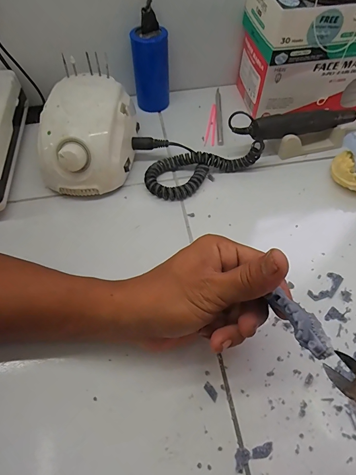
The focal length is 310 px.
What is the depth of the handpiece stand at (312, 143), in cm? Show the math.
Endpoints: (278, 149), (345, 134)
Actual size ≈ 9.2 cm
Apparent size = √((345 − 278)² + (149 − 134)²) = 69 px
Depth = focal length × actual size ÷ apparent size = 310 × 9.2 ÷ 69 = 41.3 cm
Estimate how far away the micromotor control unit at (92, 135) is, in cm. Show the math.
Endpoints: (86, 73), (86, 196)
Actual size ≈ 15.0 cm
Apparent size = 196 − 73 = 123 px
Depth = focal length × actual size ÷ apparent size = 310 × 15.0 ÷ 123 = 37.8 cm
